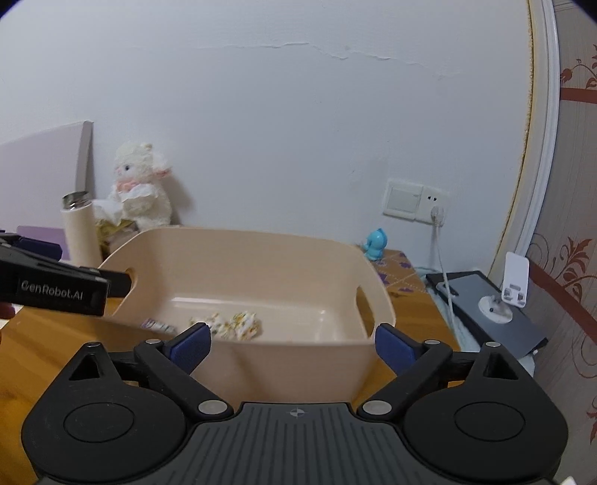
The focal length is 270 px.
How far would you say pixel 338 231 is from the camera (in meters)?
0.687

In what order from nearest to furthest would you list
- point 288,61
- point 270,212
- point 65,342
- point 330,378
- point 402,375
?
point 402,375
point 330,378
point 65,342
point 288,61
point 270,212

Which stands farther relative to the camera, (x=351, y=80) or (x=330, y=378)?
(x=351, y=80)

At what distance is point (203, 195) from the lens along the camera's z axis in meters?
0.652

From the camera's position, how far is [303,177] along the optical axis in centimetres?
62.6

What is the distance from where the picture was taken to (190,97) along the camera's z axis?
53.6 centimetres

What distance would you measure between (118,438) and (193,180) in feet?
2.218

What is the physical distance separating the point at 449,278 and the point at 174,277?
0.639 metres

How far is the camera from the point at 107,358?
71 millimetres

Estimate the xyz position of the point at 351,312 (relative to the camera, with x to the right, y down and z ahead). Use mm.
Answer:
(72, 64, 357)

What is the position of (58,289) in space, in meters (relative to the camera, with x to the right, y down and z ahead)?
(-0.127, 0.014, 0.108)

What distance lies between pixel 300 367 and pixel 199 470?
184 millimetres

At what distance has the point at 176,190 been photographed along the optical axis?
2.118 feet

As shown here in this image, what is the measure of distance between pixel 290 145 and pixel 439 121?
36.7 centimetres

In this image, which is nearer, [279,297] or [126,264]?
[126,264]

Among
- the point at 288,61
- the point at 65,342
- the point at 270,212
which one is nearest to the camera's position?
the point at 65,342

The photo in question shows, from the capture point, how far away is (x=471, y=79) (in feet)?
1.561

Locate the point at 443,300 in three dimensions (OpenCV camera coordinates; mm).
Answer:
(349, 87, 591)

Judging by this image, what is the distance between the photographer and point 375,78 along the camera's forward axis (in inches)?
19.97

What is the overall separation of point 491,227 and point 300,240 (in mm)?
628

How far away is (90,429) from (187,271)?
1.222ft

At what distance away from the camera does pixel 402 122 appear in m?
0.552

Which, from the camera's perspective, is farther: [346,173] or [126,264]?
[346,173]
